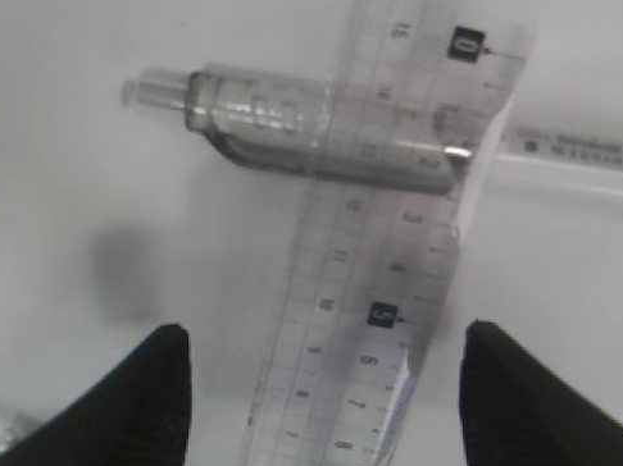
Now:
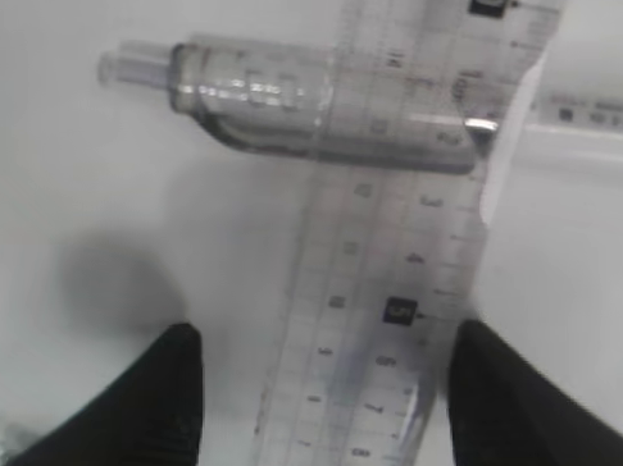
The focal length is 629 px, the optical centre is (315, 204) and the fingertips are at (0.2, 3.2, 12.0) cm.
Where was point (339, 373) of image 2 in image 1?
[326, 370]
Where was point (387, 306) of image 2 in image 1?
[371, 310]
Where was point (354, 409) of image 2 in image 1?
[339, 404]
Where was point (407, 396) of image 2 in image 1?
[387, 393]
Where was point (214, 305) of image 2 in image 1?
[215, 301]
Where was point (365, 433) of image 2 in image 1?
[349, 427]
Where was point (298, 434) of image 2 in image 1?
[286, 426]
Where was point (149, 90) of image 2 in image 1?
[167, 110]
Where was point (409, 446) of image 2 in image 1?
[389, 440]
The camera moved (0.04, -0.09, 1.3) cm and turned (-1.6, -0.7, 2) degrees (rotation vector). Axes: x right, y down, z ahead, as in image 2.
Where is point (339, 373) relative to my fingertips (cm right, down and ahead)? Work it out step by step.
Match in image 1: (326, 370)
Lens distortion: small
Without the rotation = (326, 370) rotated by (1.6, 0.7, -2) degrees = (339, 351)
Disparity in y = 351 - 373 = -22 px
Pixels from centre = 351 - 204 = 147 px
Depth = (focal length * move down - pixels from centre * move ahead) / disparity = (629 * (-0.09) - 147 * 1.3) / (-22) = (-56.61 - 191.1) / (-22) = -247.71 / (-22) = 11.3 cm
Right of the camera = (x - centre x) * depth / focal length = (339 - 315) * 11.3 / 629 = 0.4 cm
Down from the camera = (y - centre y) * depth / focal length = (373 - 204) * 11.3 / 629 = 3.0 cm
Offset = (right, down, depth) - fingertips = (0.4, 3.0, 11.3) - (0.2, 3.2, 12.0) = (0.2, -0.2, -0.7) cm
Between the fingers? yes
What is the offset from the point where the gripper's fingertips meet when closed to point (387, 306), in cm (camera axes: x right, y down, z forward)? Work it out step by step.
Match in image 1: (371, 310)
Lens distortion: small
Without the rotation = (371, 310) rotated by (1.6, 0.7, -2) degrees = (382, 290)
Disparity in y = 290 - 306 = -16 px
Pixels from centre = 290 - 204 = 86 px
Depth = (focal length * move down - pixels from centre * move ahead) / disparity = (629 * (-0.09) - 86 * 1.3) / (-16) = (-56.61 - 111.8) / (-16) = -168.41 / (-16) = 10.5 cm
Right of the camera = (x - centre x) * depth / focal length = (387 - 315) * 10.5 / 629 = 1.2 cm
Down from the camera = (y - centre y) * depth / focal length = (306 - 204) * 10.5 / 629 = 1.7 cm
Offset = (right, down, depth) - fingertips = (1.2, 1.7, 10.5) - (0.2, 3.2, 12.0) = (1.0, -1.5, -1.5) cm
Between the fingers? no
